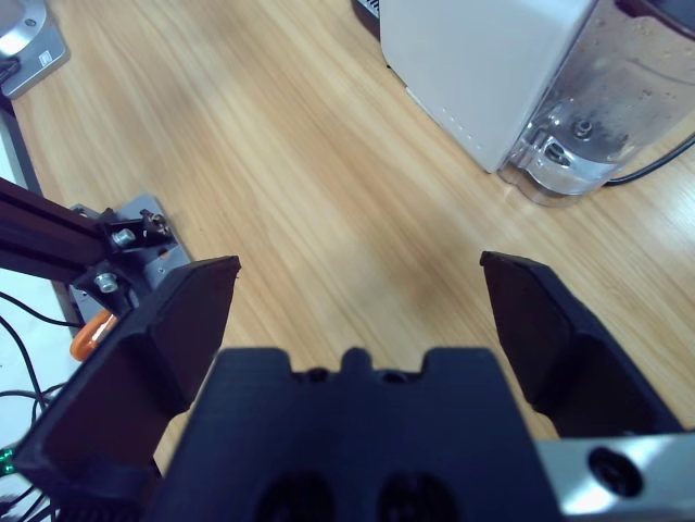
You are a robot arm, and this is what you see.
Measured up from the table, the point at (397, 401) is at 22.2 cm.
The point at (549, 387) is 18.7 cm above the table.
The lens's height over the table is 27.7 cm.
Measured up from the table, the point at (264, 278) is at 0.0 cm.
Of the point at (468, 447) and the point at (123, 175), the point at (123, 175) is lower.
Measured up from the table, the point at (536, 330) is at 18.5 cm.
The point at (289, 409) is 22.4 cm above the table.
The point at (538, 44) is 12.5 cm above the table.
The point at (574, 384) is 19.1 cm above the table.
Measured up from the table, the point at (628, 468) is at 22.0 cm.
